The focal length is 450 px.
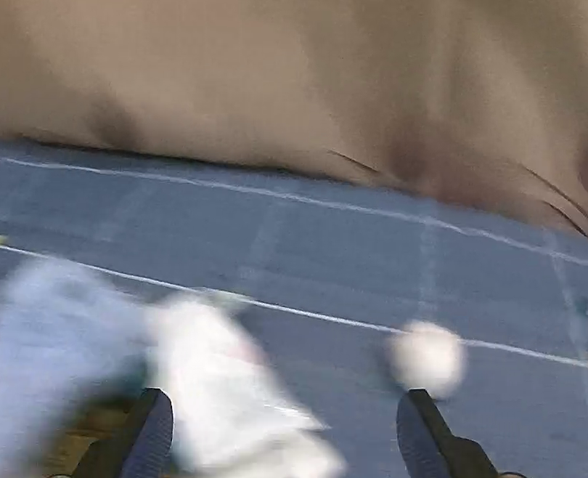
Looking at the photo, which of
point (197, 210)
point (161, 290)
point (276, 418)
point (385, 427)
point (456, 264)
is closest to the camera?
point (276, 418)

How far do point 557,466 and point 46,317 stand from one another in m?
0.277

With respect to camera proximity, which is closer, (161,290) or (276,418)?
(276,418)

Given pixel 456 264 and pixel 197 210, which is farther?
pixel 197 210

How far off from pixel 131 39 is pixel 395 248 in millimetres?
286

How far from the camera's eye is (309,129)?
38.1 centimetres

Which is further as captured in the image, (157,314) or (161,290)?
(161,290)

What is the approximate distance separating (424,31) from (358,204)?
0.515ft

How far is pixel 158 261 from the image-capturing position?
0.315m

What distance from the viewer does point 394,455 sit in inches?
8.14

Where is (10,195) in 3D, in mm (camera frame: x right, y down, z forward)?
(-276, -48, 374)

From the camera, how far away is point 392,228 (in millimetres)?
358

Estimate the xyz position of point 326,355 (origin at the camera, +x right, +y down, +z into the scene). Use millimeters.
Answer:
(19, 68, 258)

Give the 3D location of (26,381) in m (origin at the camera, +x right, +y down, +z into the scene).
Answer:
(-0.111, 0.056, 0.154)

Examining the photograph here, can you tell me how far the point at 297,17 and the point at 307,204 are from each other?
0.514 ft

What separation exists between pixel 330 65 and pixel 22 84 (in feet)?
1.029

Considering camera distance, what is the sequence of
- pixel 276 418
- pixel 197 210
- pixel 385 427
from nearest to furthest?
pixel 276 418
pixel 385 427
pixel 197 210

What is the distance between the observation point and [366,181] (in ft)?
1.326

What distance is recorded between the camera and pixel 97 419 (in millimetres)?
159

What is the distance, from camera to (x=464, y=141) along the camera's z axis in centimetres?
36.5

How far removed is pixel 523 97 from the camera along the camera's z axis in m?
0.328

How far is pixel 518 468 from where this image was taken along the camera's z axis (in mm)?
198

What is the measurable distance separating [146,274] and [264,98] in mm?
177
